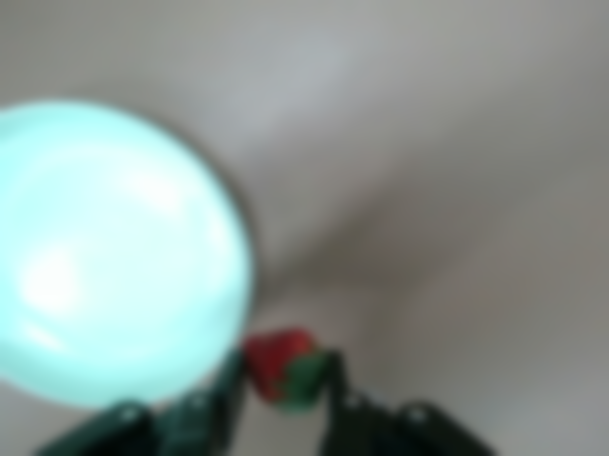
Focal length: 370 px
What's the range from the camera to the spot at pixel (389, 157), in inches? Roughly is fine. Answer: 9 inches
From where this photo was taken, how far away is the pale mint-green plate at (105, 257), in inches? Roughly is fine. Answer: 10 inches
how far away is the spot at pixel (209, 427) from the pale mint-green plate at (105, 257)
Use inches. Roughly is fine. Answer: 7 inches
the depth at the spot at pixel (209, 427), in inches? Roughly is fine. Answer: 4 inches
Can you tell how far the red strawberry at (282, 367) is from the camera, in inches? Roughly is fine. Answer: 6 inches
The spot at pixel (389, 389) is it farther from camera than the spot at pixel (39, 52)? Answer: yes
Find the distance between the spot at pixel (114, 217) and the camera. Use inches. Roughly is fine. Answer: 9 inches
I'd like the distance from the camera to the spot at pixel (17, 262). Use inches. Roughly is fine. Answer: 10 inches
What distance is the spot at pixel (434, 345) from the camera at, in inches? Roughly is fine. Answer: 11 inches
